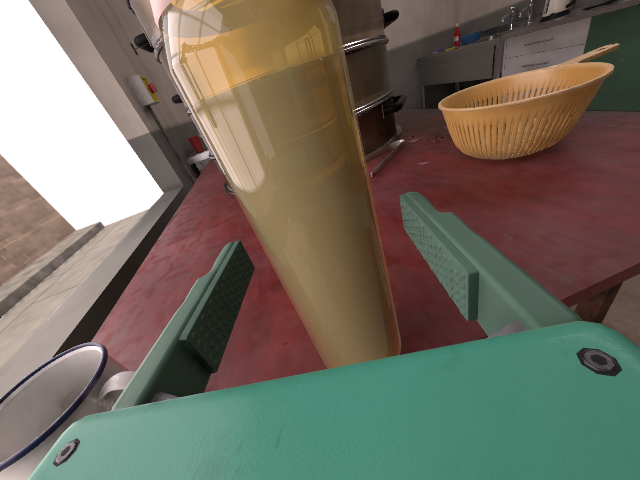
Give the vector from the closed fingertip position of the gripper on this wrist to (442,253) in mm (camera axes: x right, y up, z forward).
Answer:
(44, -9, -58)

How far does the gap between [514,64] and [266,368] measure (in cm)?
304.5

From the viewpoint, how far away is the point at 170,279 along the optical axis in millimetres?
427

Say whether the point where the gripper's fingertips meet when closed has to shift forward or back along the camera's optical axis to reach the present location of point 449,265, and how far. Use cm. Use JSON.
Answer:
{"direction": "back", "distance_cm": 6.1}

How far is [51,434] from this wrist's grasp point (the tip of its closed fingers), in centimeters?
21.4

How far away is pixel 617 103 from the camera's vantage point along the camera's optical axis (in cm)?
162.0

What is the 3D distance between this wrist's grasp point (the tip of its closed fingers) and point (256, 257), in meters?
0.279

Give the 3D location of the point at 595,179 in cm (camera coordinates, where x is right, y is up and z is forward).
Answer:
(35.3, 7.8, 31.1)

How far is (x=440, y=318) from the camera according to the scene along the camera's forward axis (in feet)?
0.724

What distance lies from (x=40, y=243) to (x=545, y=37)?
659.0 cm

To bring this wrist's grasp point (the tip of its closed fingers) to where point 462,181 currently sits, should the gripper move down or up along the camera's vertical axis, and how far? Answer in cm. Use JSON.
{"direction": "up", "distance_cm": 9.3}

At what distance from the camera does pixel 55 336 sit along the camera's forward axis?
500mm

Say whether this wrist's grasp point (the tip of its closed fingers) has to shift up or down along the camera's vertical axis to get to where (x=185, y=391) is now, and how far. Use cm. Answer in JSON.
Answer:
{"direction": "down", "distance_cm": 5.6}

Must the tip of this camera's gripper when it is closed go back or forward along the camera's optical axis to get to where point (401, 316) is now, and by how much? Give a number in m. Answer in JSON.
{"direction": "forward", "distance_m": 0.088}

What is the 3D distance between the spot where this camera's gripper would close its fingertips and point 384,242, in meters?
0.208

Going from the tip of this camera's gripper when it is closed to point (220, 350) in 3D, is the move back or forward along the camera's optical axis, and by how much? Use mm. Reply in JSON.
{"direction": "back", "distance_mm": 46}

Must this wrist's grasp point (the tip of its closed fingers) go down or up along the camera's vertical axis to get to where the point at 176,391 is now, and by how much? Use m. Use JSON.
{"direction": "down", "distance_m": 0.054}

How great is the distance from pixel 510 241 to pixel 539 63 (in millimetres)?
2618

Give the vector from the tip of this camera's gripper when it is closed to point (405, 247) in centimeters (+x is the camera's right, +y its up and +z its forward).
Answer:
(10.9, -1.4, 16.7)

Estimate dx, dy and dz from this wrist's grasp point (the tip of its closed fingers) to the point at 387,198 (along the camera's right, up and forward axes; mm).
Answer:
(120, 70, 288)
